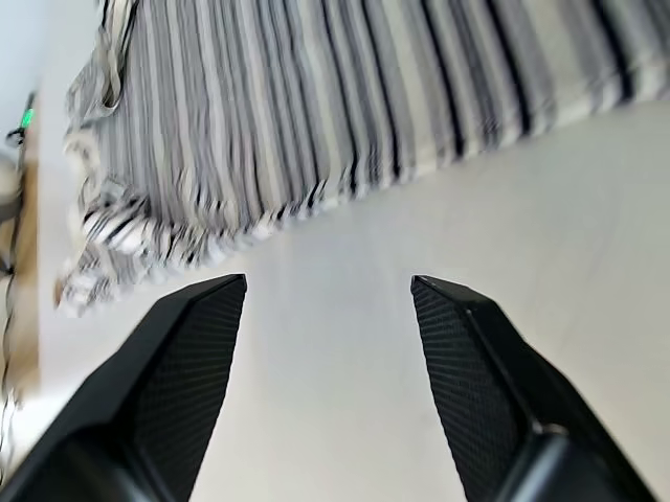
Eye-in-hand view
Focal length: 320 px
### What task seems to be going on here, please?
Possibly folding or straightening fabric.

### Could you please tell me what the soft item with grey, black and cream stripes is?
It is a piece of striped fabric, which may be a garment or a cloth.

### does point (304, 169) sit further than 0.3 m away from the lens
Yes or no?
no

### I need to know if point (318, 136) is closer than 0.11 m to the camera. Yes or no?
no

### what is distance of point (219, 315) to the camera
(Unit: metres)
0.083

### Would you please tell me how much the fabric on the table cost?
Sorry, the photo can't show that.

### What depth would a depth sensor at the camera report for the striped hem at (345, 124) (metres)?
0.153

